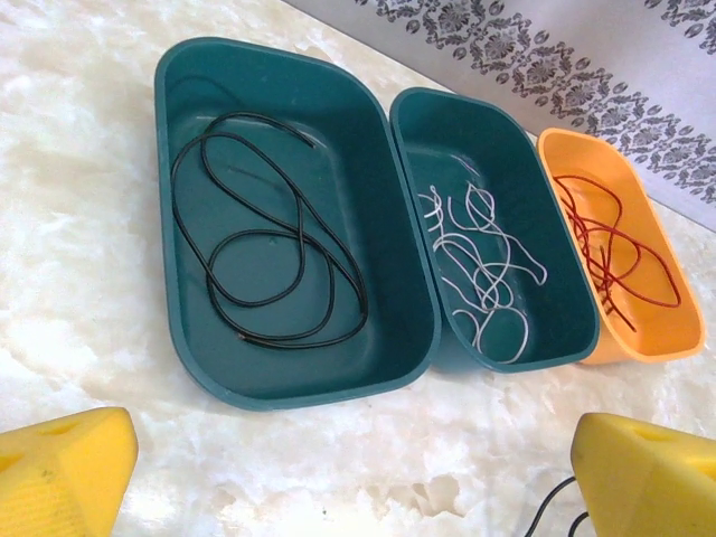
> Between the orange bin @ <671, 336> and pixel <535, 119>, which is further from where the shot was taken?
Pixel <535, 119>
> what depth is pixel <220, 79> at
Approximately 12.4 in
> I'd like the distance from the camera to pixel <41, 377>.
Approximately 9.1 in
